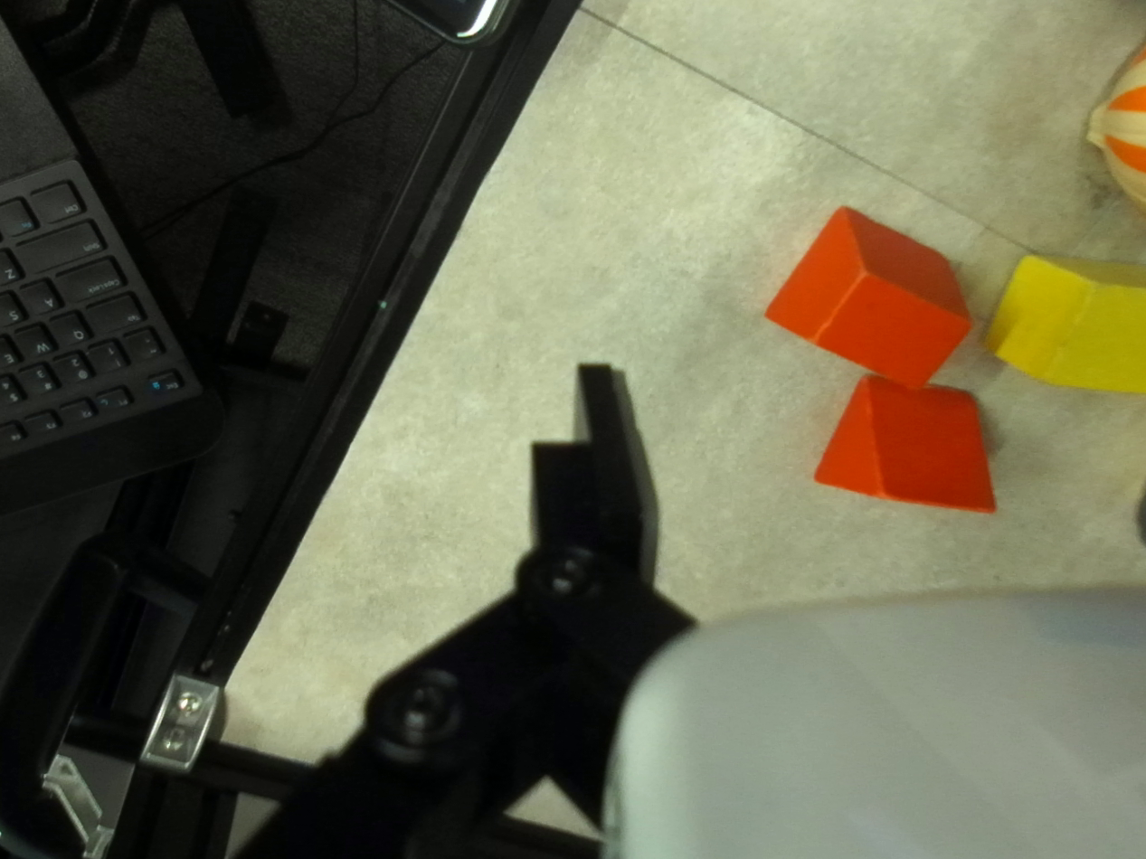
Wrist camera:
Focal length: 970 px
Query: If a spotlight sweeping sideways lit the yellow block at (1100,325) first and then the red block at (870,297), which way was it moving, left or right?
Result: left
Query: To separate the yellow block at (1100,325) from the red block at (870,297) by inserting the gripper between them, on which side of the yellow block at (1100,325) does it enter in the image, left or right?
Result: left
